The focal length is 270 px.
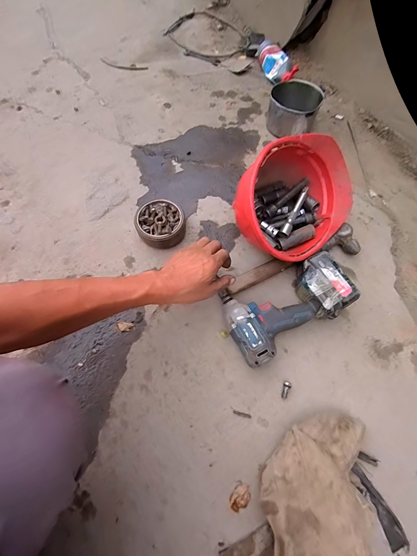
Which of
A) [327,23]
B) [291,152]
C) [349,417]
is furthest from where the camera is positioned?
[327,23]

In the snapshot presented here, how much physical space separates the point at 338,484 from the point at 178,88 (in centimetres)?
102.3

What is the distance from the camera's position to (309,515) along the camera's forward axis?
363 mm

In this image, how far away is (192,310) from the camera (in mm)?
546

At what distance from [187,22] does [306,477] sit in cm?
138.7

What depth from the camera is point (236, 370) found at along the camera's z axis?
51.0cm

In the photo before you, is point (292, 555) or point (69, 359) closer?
point (292, 555)

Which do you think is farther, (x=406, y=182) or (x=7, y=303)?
(x=406, y=182)

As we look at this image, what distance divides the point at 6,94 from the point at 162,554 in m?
1.173

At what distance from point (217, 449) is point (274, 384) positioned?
14.9 centimetres

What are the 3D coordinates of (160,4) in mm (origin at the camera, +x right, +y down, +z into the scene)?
(-175, -992, 977)

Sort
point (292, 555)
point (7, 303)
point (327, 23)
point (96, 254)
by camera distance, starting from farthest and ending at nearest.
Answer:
point (327, 23) → point (96, 254) → point (292, 555) → point (7, 303)

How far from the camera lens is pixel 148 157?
2.323ft

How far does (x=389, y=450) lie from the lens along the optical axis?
46.4 cm

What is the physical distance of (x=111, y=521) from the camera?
1.374 ft

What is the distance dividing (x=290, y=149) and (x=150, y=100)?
0.519 m

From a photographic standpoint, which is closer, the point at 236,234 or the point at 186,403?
the point at 186,403

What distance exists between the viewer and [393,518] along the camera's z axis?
16.80 inches

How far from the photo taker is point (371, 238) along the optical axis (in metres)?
0.626

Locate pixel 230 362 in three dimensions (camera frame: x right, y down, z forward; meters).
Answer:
(0.043, 0.160, 0.513)

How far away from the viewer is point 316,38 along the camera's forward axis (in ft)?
2.748

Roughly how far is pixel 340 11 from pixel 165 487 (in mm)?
1224

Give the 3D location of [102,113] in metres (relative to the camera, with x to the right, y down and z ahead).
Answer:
(-0.304, -0.470, 0.773)
